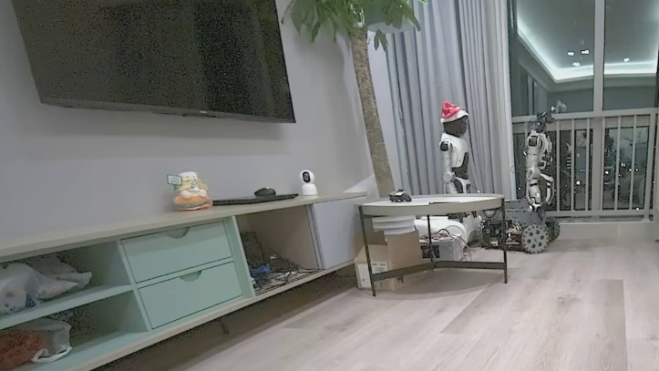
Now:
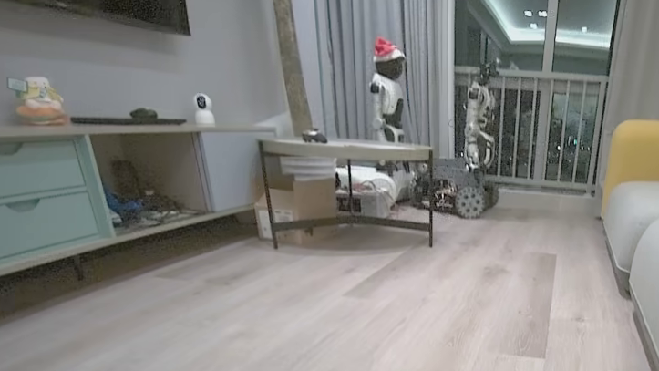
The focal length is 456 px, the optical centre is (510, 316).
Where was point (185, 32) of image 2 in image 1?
[291, 120]
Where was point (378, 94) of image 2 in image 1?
[448, 151]
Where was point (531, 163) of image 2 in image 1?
[589, 196]
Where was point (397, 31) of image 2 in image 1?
[459, 93]
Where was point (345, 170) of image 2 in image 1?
[424, 222]
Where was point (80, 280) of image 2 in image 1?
[226, 334]
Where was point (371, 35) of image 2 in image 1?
[437, 99]
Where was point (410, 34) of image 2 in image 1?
[471, 94]
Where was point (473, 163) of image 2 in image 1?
[536, 203]
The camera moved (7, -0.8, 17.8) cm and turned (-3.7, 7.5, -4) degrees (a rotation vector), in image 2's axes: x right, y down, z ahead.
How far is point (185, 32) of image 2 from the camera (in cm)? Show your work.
Match in image 1: (291, 120)
Lens distortion: too large to triangulate
Depth ~ 192.2 cm
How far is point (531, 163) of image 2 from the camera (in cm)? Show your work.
Match in image 1: (589, 196)
Lens distortion: small
Without the rotation = (589, 196) rotated by (3.7, -7.5, 4) degrees = (539, 170)
Shift in x = 539 - 531 = 8 px, too small to triangulate
Depth ~ 362.0 cm
